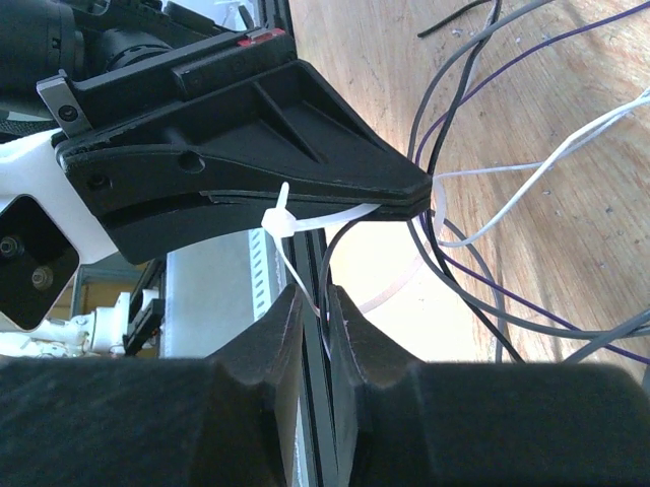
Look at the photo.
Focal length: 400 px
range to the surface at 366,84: 12.1 inches.
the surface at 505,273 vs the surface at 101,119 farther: The surface at 505,273.
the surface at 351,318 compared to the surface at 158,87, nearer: The surface at 351,318.
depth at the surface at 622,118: 6.1 inches.
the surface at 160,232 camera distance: 6.0 inches.
